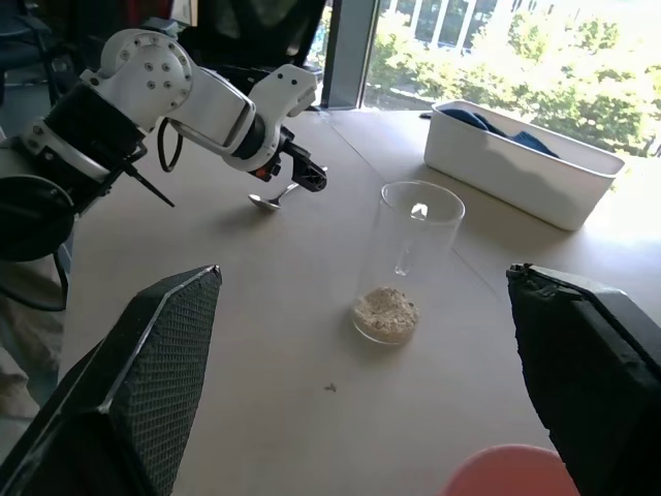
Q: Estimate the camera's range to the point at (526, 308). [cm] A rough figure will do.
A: Looks like 9 centimetres.
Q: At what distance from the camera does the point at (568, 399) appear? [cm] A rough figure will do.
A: The depth is 7 centimetres.
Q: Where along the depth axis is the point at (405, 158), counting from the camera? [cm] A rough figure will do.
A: It's 65 centimetres away.
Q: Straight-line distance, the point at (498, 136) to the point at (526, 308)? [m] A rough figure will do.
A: My estimate is 0.51 metres.
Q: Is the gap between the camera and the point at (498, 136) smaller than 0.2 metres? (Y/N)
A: N
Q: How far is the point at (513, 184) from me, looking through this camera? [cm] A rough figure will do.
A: Approximately 54 centimetres.
